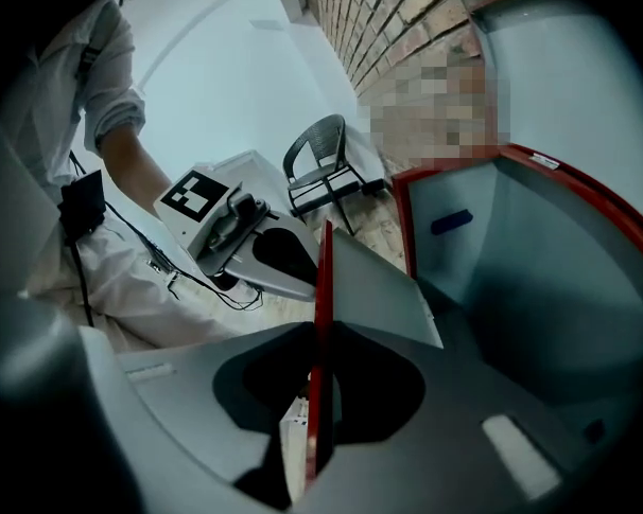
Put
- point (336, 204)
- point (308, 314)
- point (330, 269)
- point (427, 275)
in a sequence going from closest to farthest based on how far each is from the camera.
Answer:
1. point (330, 269)
2. point (427, 275)
3. point (308, 314)
4. point (336, 204)

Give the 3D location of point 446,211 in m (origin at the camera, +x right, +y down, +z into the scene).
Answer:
(0.191, -0.067, 0.201)

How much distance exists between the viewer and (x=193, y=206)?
0.124 metres

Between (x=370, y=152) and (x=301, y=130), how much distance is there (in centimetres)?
54.5

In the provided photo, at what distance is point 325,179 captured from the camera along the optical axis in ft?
2.640

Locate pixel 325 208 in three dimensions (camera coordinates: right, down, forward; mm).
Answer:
(35, -463, 1467)

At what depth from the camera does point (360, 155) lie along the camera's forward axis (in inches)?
41.67

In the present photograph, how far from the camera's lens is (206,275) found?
0.440ft

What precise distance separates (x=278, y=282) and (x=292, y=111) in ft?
4.315

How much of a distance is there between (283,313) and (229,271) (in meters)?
0.759

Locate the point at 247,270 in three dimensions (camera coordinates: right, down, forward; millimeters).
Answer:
(-70, 14, 145)

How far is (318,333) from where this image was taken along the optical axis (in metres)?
0.106

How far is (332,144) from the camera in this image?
94.4 centimetres

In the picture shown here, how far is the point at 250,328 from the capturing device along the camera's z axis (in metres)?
0.875

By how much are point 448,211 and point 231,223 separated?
294mm

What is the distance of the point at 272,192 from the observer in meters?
1.362

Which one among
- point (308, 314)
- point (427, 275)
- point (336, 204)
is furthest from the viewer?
point (336, 204)

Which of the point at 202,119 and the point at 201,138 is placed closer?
the point at 202,119

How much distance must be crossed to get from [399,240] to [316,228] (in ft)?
2.270

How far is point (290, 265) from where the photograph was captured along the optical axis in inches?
6.51

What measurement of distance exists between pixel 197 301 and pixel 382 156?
2.123 metres

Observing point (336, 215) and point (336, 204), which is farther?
point (336, 215)
